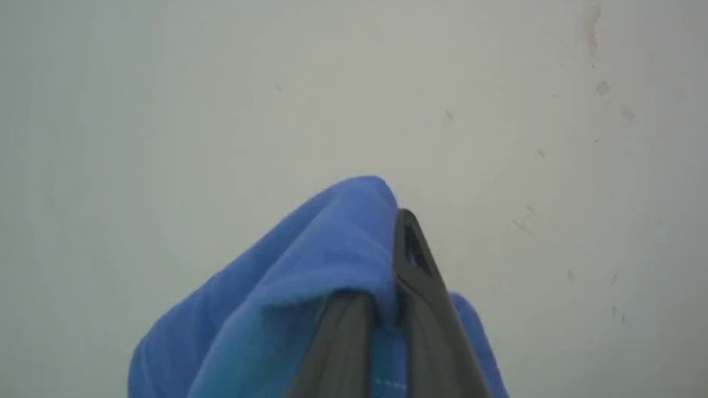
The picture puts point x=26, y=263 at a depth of 517 millimetres.
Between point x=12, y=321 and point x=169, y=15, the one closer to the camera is point x=169, y=15.
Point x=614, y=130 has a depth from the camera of 396 millimetres.
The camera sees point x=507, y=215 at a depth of 438 millimetres.
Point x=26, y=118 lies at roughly 455 millimetres from the camera.
